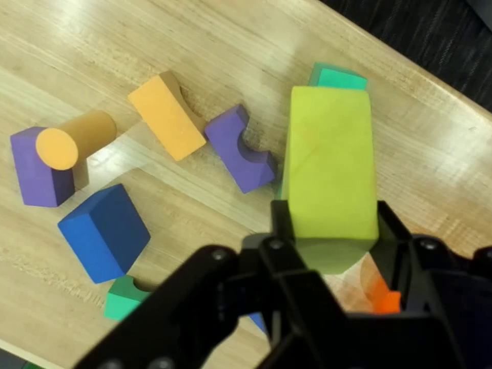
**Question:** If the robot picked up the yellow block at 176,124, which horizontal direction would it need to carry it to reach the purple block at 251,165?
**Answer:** right

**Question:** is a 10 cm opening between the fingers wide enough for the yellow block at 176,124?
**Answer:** Yes.

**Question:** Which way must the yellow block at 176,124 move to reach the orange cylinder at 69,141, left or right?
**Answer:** left

